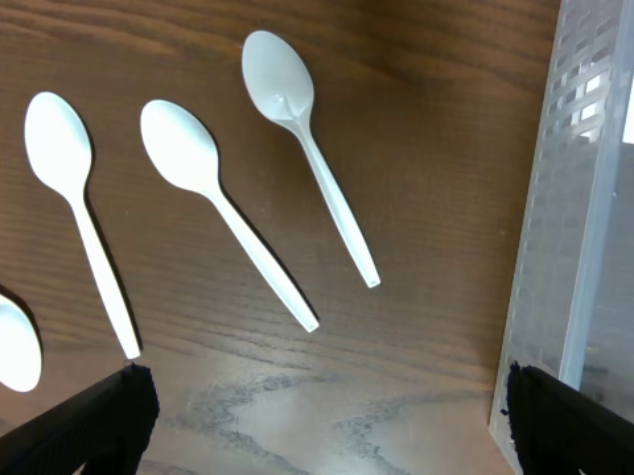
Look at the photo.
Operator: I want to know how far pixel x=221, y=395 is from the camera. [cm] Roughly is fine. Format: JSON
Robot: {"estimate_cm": 26}
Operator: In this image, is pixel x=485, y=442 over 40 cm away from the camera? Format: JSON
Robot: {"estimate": false}
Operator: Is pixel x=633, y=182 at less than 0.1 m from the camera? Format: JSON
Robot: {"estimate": false}
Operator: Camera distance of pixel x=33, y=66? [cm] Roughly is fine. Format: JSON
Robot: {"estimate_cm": 26}
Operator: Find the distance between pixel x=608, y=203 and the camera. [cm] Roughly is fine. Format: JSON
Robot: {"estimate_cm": 17}
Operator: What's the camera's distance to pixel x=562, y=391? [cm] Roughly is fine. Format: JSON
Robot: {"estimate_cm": 8}
